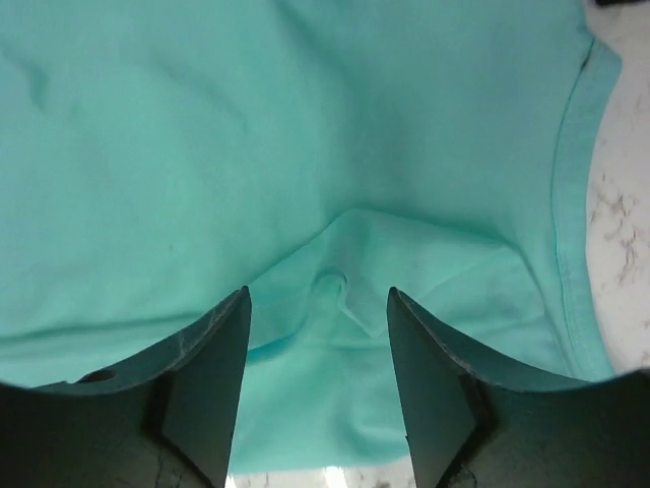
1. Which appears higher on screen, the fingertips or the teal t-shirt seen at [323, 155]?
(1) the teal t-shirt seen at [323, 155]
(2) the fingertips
1
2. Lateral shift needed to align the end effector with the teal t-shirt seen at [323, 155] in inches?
Right 0.1 inches
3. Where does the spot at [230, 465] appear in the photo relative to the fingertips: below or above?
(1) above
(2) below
2
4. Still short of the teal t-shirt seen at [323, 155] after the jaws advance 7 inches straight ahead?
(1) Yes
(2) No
2
